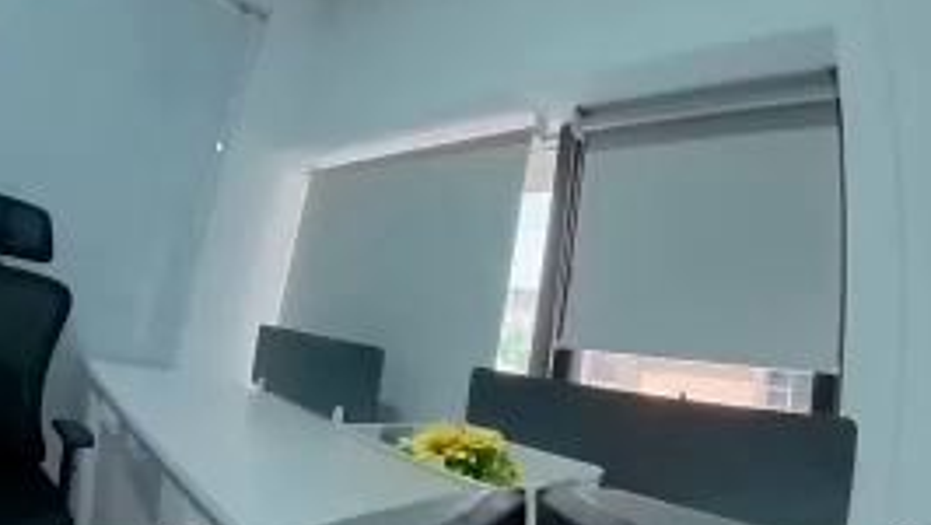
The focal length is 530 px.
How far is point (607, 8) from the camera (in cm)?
132.9
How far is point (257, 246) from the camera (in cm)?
211.6
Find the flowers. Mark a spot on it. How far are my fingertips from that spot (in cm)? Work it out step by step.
Where the fingertips would meet: at (559, 478), depth ≈ 11.0 cm
Flowers: at (460, 456), depth ≈ 73.4 cm
Ahead = object depth - fingertip depth = 73.4 - 11.0 = 62.4 cm
Right of the fingertips ≈ -9.9 cm
Down from the fingertips ≈ 26.9 cm
Distance = √(ahead² + right² + down²) = √(62.4² + (-9.9)² + 26.9²) = 68.7 cm
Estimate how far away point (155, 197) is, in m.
1.793
